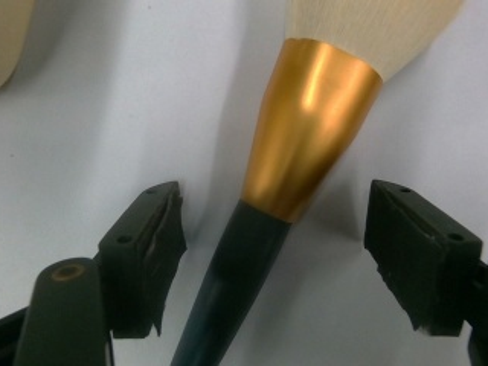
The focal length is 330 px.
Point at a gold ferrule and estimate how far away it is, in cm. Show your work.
Pixel: (322, 92)
Edge pixels: (262, 211), (339, 50)
Size in pixels = sqrt((339 - 262)**2 + (211 - 50)**2) = 178 px
Real size ~ 4.4 cm
Depth = focal length * real size / size in pixels = 330 * 4.4 / 178 = 8.2 cm
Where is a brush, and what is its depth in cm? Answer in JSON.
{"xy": [353, 38], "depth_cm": 7.9}
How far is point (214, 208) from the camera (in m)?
0.104
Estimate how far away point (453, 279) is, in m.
0.063
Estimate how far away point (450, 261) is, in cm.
6.2
